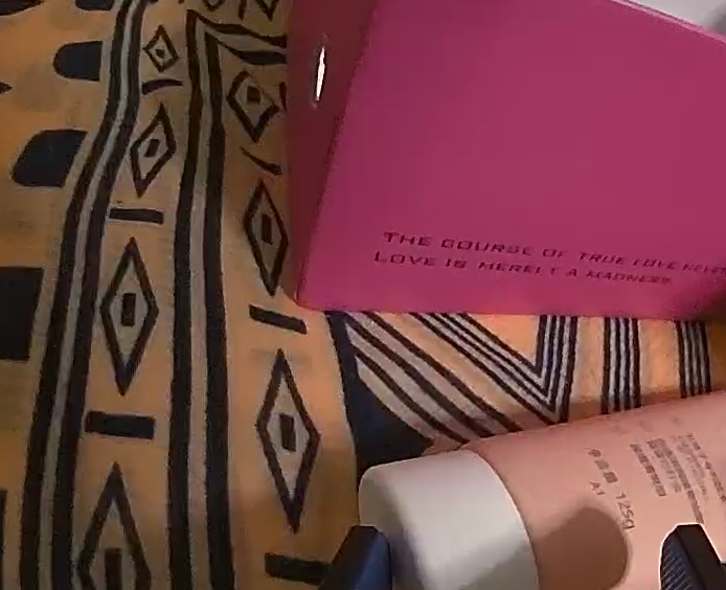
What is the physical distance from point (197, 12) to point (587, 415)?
0.25 m

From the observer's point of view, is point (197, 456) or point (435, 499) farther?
point (197, 456)

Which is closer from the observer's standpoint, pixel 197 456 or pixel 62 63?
pixel 197 456

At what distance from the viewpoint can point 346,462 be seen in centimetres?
15.3

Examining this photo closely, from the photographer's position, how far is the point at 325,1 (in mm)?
167

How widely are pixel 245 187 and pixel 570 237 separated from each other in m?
0.10

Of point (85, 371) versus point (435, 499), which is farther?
point (85, 371)

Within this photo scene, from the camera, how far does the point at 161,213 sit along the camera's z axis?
0.636 feet

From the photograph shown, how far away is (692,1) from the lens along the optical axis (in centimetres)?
34.8

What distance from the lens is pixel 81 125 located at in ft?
0.71

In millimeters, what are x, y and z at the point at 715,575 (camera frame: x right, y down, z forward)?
(52, 43, 81)

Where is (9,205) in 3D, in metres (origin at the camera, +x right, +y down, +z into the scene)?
(-0.116, -0.031, 0.186)

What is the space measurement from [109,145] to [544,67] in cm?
15.3

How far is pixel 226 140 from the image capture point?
0.22m

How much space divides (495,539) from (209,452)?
0.231 ft

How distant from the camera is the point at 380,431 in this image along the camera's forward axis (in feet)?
0.53

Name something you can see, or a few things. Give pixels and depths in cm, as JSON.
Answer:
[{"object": "patterned cloth", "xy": [2, 371], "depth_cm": 14.9}, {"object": "pink tube", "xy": [588, 529], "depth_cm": 12.1}]

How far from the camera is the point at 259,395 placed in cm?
16.0
